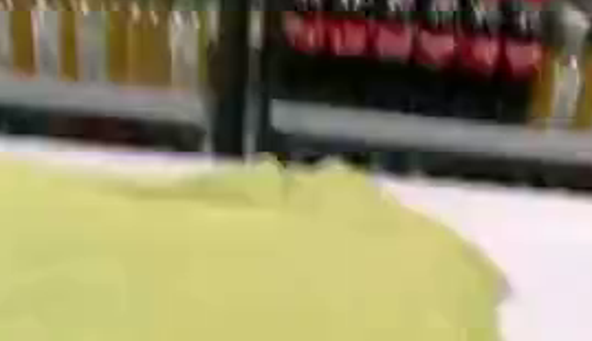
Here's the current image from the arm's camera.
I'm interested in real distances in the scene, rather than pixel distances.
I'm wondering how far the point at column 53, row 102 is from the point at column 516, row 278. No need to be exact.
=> approximately 0.91 m
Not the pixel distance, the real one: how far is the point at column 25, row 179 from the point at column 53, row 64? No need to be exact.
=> approximately 0.66 m
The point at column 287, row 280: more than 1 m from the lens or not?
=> no
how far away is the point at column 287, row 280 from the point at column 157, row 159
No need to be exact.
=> approximately 0.26 m
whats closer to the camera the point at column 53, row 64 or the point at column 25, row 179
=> the point at column 25, row 179
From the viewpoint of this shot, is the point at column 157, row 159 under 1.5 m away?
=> yes
